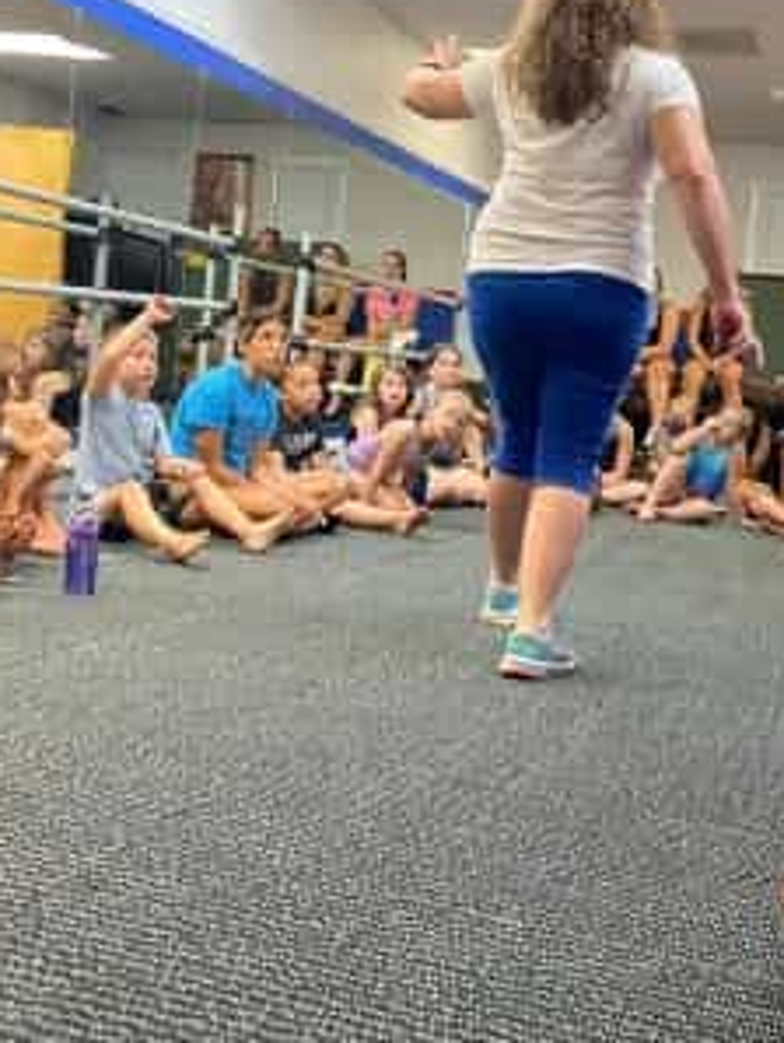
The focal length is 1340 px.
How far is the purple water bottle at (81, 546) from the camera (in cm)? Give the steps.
Opposite edges: (84, 506), (79, 595)
Actual size ≈ 17.8 cm
Size in the image = sqrt((84 - 79)^2 + (595 - 506)^2) = 89 px
Distance = focal length * actual size / size in the image = 1340 * 17.8 / 89 = 268.0 cm
